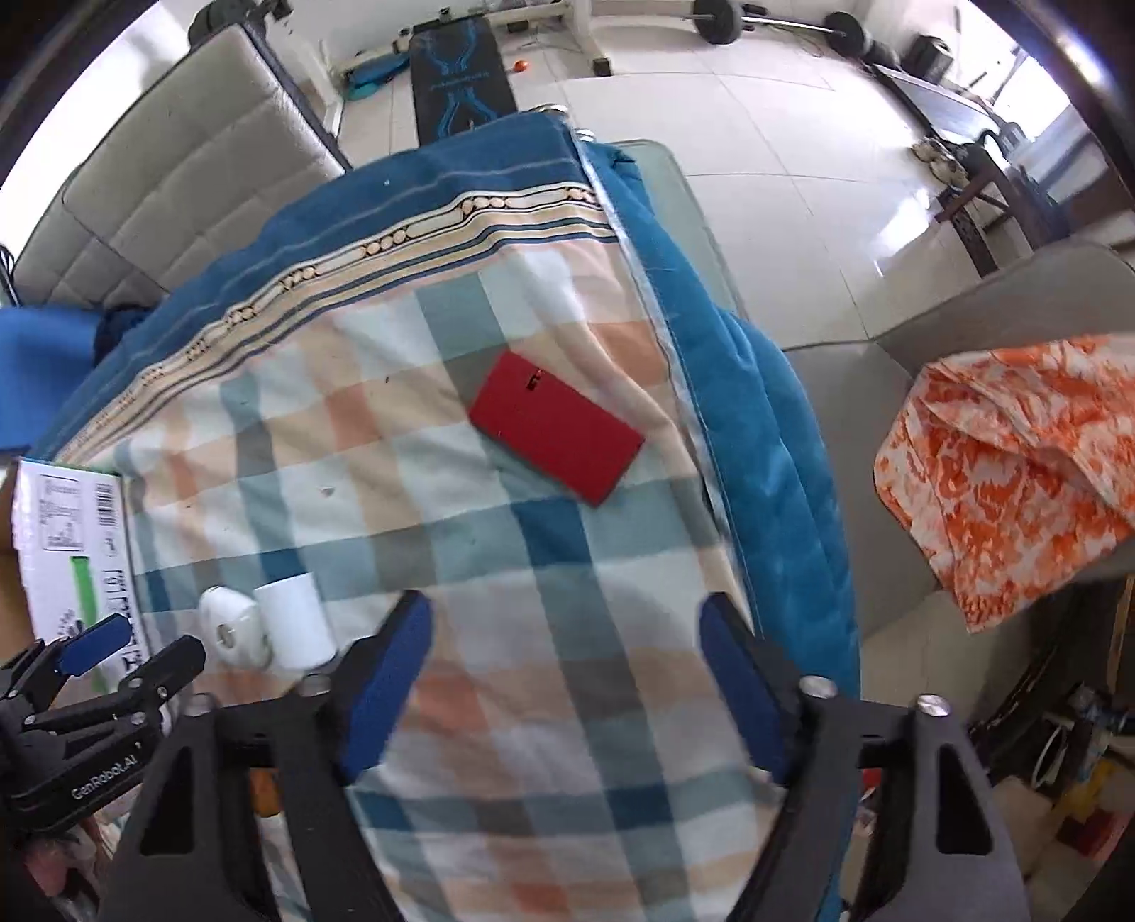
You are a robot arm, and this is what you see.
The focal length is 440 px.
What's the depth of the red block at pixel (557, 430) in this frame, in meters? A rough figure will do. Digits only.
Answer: 0.17
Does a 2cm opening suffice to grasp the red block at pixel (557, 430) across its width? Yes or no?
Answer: No
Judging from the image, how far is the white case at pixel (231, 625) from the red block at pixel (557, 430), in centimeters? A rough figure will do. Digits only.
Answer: 19
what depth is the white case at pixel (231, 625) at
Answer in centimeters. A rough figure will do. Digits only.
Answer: 17
